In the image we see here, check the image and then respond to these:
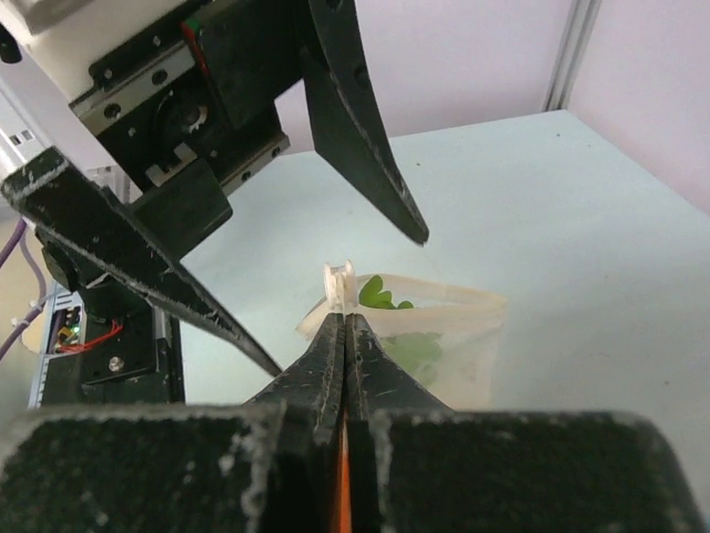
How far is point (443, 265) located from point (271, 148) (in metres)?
0.382

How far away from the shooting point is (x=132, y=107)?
16.6 cm

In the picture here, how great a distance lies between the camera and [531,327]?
51.9 centimetres

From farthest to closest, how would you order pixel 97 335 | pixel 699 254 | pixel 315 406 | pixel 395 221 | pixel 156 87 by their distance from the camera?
1. pixel 699 254
2. pixel 97 335
3. pixel 395 221
4. pixel 156 87
5. pixel 315 406

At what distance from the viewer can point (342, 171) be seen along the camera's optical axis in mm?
237

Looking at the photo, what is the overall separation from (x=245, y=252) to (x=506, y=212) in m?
0.358

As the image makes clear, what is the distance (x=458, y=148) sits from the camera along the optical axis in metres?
0.788

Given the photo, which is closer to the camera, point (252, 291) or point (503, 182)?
point (252, 291)

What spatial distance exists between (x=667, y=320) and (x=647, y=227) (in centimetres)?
17.0

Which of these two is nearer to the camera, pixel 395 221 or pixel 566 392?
pixel 395 221

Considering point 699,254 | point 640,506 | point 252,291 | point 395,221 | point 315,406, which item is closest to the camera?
point 640,506

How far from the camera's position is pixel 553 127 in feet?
2.764

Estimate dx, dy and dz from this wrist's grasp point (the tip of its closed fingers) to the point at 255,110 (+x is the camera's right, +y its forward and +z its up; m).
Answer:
(-0.039, 0.051, 0.083)

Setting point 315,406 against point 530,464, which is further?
point 315,406

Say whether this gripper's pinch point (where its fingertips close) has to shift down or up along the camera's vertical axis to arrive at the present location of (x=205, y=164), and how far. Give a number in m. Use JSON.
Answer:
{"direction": "up", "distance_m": 0.061}

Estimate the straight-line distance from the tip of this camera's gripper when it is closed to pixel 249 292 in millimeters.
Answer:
424

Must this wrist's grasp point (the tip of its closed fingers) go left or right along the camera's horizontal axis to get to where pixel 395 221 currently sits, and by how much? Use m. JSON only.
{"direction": "right", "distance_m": 0.022}

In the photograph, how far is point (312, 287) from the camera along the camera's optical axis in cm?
56.2

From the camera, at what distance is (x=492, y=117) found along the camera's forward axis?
91.6 cm

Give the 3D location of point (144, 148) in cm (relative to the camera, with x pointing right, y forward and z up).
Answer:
(-8.4, 18.9, 4.7)

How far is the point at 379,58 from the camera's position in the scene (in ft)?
2.509

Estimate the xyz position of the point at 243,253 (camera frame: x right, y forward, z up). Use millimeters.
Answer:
(-141, 603, 16)

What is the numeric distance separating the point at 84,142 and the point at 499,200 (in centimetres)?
62.5

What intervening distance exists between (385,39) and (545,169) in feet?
1.055

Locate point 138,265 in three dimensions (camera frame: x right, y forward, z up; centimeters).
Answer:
(-7.9, 17.2, 0.0)

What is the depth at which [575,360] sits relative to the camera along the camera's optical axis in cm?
48.9

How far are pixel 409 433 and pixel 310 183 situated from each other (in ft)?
2.276
